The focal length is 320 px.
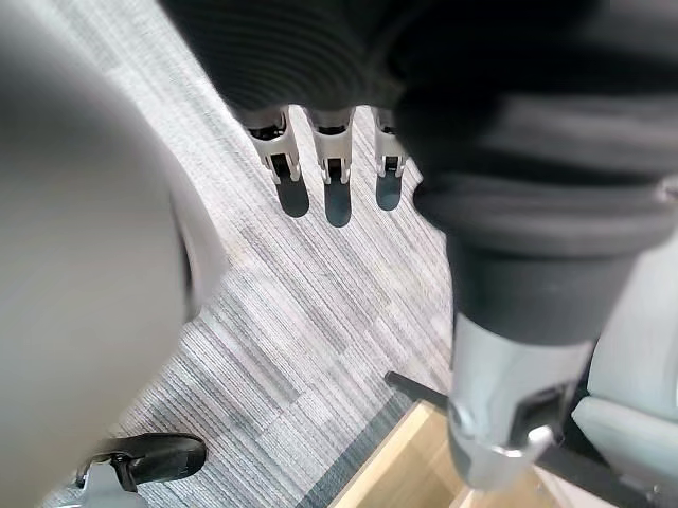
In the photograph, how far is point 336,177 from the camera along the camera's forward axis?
0.14 metres

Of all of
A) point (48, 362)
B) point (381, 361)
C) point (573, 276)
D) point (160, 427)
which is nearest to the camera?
point (573, 276)

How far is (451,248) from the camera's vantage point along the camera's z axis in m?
0.08

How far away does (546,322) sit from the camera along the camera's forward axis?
7.9cm

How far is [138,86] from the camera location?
0.48 metres

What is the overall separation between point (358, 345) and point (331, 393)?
98 mm

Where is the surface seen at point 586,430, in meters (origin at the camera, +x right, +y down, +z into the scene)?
(0.443, 0.318, 0.595)

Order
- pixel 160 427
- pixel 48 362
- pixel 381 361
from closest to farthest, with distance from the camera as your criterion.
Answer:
pixel 48 362 < pixel 160 427 < pixel 381 361

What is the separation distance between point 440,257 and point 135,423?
24.05 inches

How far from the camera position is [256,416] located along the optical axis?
0.52 meters

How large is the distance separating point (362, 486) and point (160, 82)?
27.47 inches

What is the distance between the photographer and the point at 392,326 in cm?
63.6

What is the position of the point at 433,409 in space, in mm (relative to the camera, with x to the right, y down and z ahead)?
(138, 242, 519)

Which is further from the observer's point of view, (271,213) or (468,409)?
(271,213)

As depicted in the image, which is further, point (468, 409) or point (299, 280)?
point (299, 280)

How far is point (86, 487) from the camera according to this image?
391 mm

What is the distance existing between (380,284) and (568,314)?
55.4 cm

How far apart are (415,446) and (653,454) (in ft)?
1.23

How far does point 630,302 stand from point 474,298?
2.395 feet

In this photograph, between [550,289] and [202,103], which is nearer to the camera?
[550,289]

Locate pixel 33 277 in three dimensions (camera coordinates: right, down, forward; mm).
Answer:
(-124, 7, 124)

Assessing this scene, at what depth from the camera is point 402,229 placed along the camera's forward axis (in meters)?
0.66

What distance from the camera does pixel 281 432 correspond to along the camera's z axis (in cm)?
53.7
